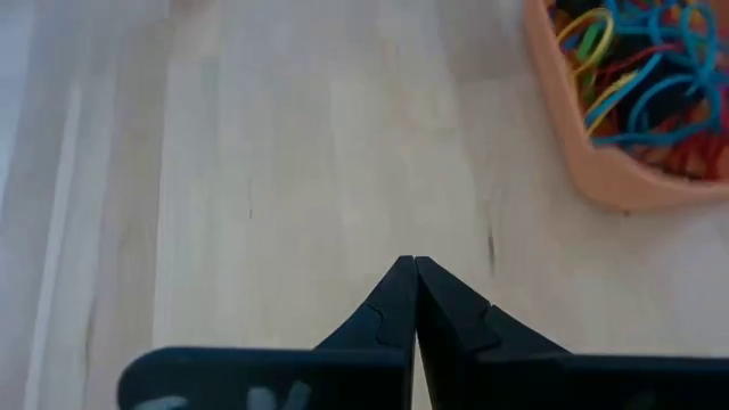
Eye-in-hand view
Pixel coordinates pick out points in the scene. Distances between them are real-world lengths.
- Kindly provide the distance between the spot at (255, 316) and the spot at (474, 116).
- approx. 20.8 cm
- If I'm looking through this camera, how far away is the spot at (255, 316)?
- approx. 24.9 cm
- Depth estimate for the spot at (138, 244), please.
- approx. 27.5 cm
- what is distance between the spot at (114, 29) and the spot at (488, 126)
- approx. 34.6 cm
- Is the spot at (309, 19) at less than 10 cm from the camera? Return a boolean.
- false
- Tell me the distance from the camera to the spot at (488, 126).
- approx. 26.3 cm
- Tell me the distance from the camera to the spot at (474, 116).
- approx. 26.7 cm
